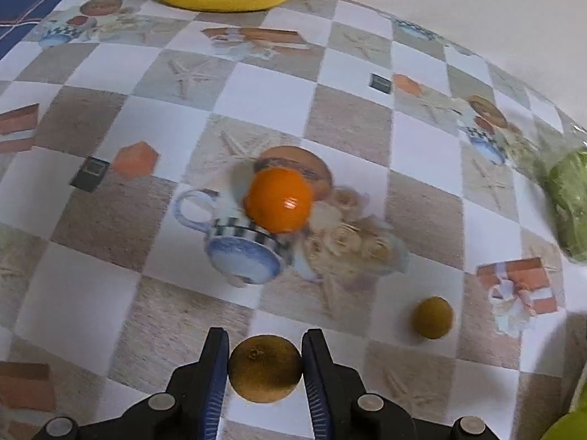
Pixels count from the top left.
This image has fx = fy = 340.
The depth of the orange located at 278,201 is 17.4cm.
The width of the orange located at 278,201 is 3.4cm.
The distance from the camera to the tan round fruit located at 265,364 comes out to 10.9cm.
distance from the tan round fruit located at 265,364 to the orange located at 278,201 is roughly 9.1cm
